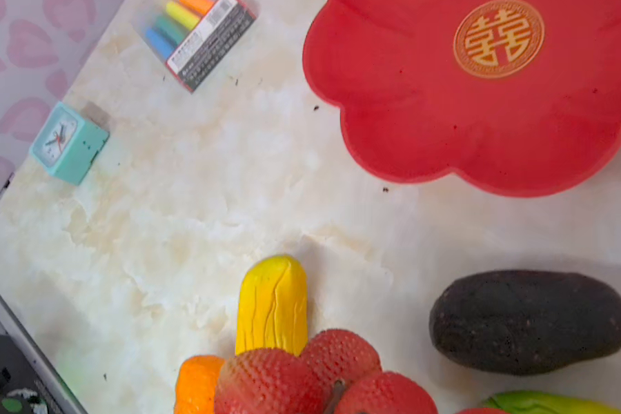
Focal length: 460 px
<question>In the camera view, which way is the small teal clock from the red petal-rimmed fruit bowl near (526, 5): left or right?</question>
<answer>Left</answer>
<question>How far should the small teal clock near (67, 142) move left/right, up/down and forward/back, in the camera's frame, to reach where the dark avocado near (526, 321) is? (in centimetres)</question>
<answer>34.8cm to the right, 9.6cm down and 23.4cm back</answer>
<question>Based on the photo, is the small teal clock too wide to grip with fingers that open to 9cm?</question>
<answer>Nope</answer>
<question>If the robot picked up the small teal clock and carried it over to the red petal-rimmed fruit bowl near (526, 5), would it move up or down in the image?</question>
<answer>Up</answer>
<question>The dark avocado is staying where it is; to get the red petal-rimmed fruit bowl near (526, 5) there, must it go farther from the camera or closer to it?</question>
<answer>Closer</answer>
